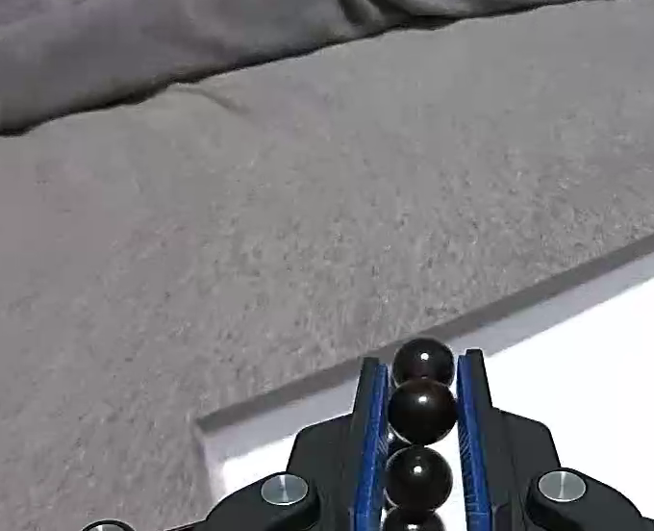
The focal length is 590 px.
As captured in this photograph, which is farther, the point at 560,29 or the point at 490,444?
the point at 560,29

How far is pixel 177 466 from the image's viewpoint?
0.909ft

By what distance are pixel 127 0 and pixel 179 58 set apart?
3.79 inches

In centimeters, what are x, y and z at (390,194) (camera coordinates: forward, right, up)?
(40.3, 4.3, 4.8)

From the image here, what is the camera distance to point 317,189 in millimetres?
420

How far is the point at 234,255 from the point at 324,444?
29.6 centimetres

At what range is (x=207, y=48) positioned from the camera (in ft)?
1.889

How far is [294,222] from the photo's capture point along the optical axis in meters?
0.397

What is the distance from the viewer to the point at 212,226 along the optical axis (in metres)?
0.407

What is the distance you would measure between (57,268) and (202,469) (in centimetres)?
22.3

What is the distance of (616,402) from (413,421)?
0.611 ft

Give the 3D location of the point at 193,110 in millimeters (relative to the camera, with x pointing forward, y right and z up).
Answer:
(540, -129, 144)

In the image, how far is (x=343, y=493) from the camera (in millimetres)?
81

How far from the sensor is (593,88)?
1.551 ft

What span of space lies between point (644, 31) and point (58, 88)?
0.639m

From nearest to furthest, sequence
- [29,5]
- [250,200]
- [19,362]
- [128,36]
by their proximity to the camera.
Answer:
[19,362] → [250,200] → [128,36] → [29,5]

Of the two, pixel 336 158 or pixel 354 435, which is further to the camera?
pixel 336 158

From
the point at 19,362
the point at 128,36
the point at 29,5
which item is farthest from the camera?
the point at 29,5

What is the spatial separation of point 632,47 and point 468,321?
43.0 centimetres

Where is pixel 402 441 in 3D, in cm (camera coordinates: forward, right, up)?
(12.4, 1.6, -3.8)

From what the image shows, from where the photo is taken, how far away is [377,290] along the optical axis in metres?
0.340

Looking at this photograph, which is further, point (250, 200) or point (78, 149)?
point (78, 149)

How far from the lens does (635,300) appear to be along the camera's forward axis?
296 mm
